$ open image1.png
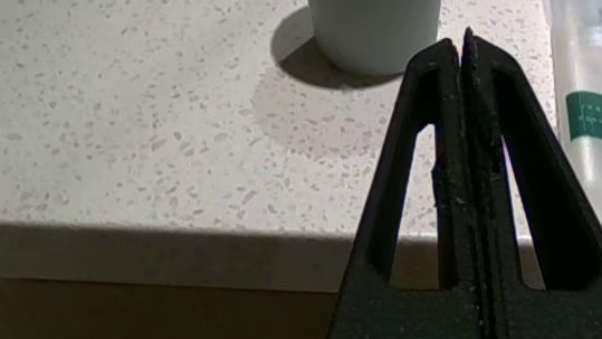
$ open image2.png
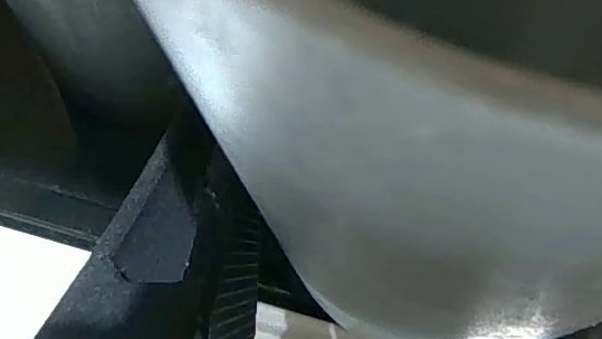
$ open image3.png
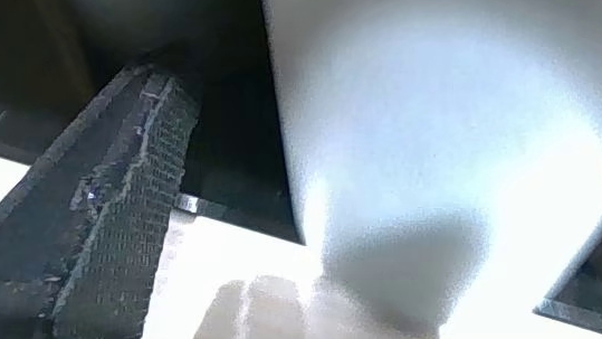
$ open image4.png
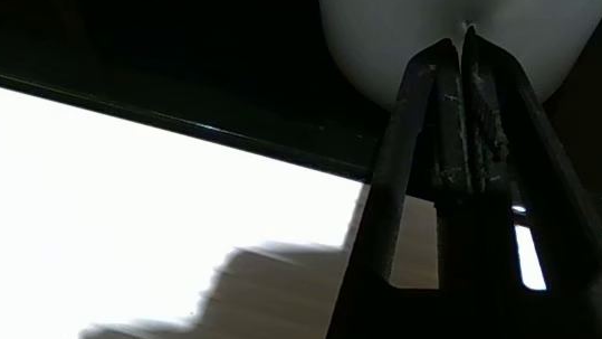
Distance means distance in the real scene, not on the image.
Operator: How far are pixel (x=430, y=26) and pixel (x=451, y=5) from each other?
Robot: 0.007 m.
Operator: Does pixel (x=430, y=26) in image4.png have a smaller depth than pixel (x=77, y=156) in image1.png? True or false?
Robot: True.
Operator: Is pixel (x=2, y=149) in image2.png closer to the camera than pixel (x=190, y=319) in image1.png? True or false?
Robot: True.
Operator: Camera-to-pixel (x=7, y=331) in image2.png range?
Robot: 0.143 m.
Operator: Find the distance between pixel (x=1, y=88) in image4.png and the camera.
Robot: 0.162 m.
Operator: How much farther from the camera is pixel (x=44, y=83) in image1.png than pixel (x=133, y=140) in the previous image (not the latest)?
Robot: 0.268 m.
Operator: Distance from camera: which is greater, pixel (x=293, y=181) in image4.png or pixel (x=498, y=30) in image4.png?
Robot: Pixel (x=293, y=181) in image4.png.
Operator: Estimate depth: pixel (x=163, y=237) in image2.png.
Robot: 0.090 m.
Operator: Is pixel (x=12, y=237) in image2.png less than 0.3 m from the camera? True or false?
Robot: True.
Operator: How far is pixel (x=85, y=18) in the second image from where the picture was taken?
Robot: 0.131 m.
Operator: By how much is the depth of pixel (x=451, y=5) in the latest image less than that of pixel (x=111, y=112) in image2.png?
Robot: 0.042 m.
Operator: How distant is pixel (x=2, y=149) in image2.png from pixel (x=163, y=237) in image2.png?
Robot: 0.088 m.
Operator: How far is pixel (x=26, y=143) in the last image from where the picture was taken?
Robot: 0.154 m.
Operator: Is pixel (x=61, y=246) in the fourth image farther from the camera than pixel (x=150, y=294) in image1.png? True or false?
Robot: False.
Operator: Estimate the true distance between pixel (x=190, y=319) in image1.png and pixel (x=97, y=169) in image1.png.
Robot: 0.082 m.
